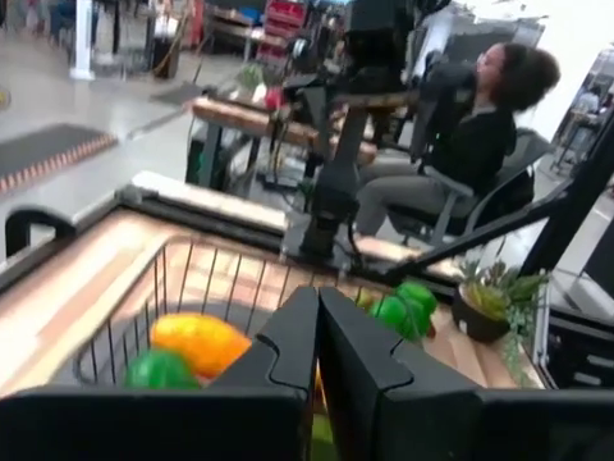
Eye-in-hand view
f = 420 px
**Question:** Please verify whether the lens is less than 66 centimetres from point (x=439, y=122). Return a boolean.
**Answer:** True

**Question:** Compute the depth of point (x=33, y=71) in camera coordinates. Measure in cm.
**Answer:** About 449.1 centimetres

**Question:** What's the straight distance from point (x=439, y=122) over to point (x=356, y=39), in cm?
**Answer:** About 14.2 centimetres

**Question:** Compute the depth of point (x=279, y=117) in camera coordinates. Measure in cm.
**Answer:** About 170.0 centimetres

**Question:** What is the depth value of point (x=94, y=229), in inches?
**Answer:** About 25.5 inches

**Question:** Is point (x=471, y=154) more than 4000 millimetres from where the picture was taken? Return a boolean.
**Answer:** False

